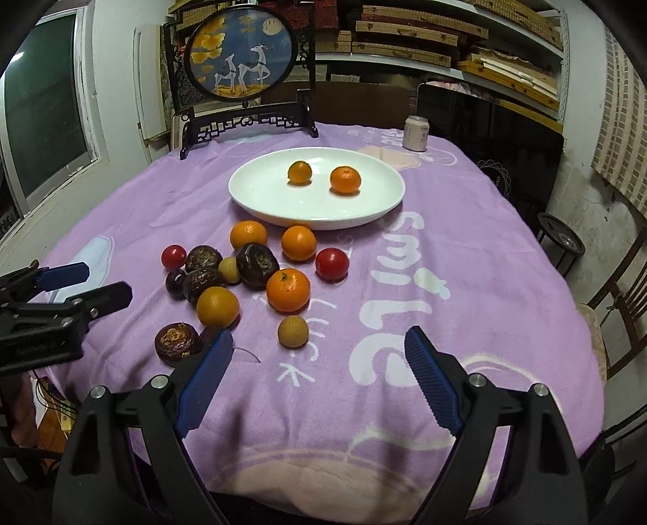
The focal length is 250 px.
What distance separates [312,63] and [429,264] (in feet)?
2.084

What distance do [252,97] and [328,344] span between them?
26.47 inches

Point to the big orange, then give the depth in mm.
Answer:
[288,290], 200 mm

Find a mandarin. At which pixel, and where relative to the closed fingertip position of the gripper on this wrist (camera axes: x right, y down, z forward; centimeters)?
(345, 180), offset (3.3, -15.4, 20.7)

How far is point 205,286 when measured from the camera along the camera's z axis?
198 millimetres

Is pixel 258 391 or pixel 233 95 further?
pixel 233 95

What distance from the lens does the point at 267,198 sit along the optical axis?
0.344 m

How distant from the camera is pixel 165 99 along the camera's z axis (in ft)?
3.726

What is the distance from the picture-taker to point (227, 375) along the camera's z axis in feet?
0.535

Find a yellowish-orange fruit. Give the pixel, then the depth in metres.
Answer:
(299, 173), 0.358 metres

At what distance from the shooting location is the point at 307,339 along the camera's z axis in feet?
0.594

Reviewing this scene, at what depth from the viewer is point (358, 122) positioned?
1165 millimetres

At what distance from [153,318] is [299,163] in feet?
0.959

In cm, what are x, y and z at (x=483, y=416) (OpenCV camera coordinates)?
(4.8, 4.5, 5.1)

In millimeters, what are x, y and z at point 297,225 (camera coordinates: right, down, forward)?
(-25, -41, 264)

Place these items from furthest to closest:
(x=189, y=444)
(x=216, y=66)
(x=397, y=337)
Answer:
(x=216, y=66), (x=397, y=337), (x=189, y=444)

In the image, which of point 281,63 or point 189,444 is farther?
point 281,63

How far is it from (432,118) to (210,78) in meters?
1.032

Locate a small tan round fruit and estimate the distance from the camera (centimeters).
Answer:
(292, 331), 17.7 centimeters

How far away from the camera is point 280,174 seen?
1.323 feet

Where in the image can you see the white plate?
[259, 202]

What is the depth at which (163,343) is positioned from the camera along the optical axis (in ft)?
0.520
